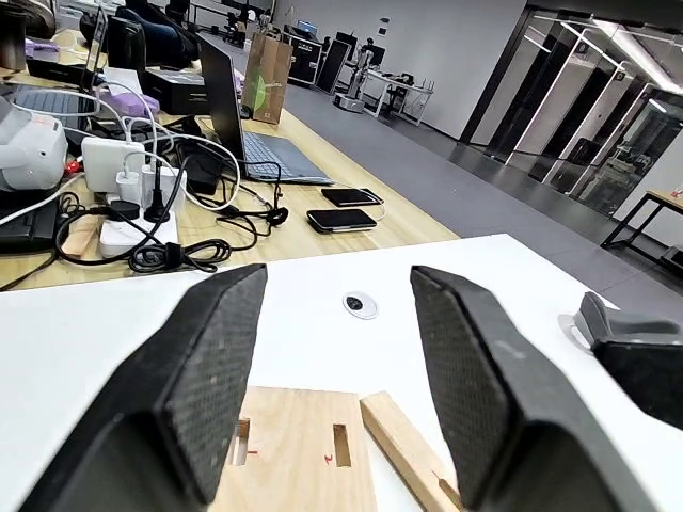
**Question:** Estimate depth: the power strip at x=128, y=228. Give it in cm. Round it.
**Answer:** 45 centimeters.

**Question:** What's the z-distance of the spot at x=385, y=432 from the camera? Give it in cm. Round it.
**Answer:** 32 centimeters.

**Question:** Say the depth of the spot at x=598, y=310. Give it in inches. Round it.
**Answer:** 23 inches.

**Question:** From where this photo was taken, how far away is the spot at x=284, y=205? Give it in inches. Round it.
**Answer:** 28 inches.

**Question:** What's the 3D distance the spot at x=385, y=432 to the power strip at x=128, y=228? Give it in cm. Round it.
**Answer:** 42 centimeters.

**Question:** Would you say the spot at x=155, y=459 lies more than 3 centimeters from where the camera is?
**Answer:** Yes.

